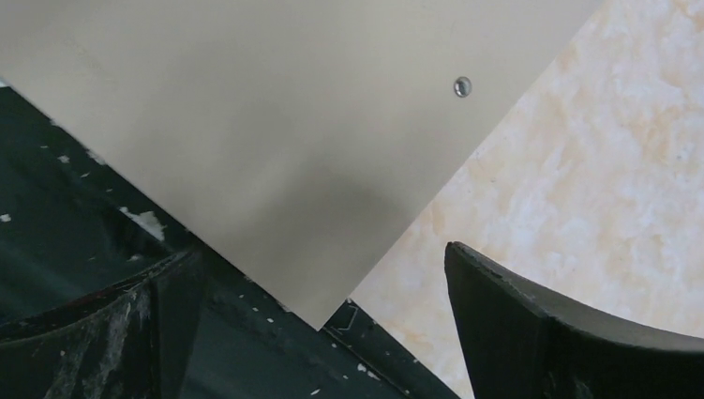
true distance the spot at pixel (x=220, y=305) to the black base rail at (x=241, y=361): 2.9 cm
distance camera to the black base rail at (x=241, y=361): 17.0 cm
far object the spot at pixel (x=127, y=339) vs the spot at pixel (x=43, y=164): the spot at pixel (x=43, y=164)
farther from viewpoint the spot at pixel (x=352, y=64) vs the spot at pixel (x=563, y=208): the spot at pixel (x=563, y=208)
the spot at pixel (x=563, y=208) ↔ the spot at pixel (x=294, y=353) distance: 17.5 cm
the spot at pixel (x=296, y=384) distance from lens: 18.6 cm
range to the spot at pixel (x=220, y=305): 16.1 cm
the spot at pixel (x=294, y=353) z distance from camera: 18.2 cm
